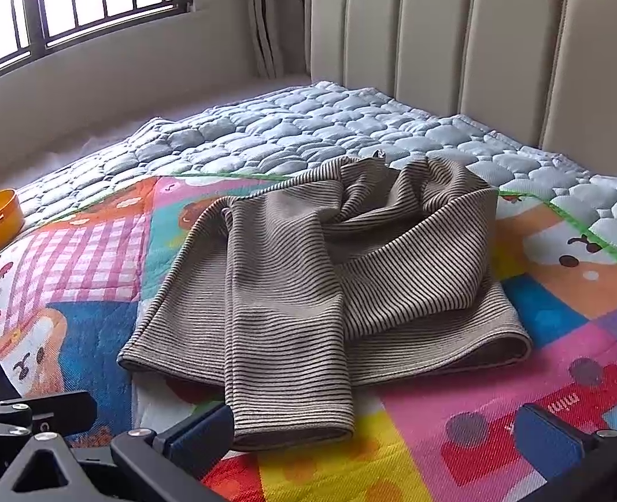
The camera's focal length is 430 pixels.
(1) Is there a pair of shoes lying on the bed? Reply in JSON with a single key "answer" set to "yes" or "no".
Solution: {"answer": "no"}
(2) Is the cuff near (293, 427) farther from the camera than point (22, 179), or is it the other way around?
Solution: point (22, 179)
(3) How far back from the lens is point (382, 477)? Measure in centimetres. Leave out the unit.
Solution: 24
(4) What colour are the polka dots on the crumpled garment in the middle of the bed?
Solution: It has stripes, not polka dots.
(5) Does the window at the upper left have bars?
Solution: Yes, dark bars.
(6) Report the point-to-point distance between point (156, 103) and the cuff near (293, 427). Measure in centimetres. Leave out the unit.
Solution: 172
